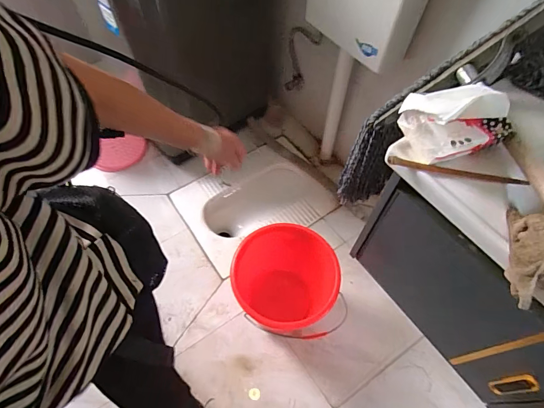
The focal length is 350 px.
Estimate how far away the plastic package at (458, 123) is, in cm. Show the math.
Opposite edges: (388, 148), (511, 129)
Physical size ≈ 18.0 cm
Size in pixels = sqrt((511 - 388)^2 + (148 - 129)^2) = 124 px
Distance = focal length * physical size / size in pixels = 350 * 18.0 / 124 = 50.8 cm
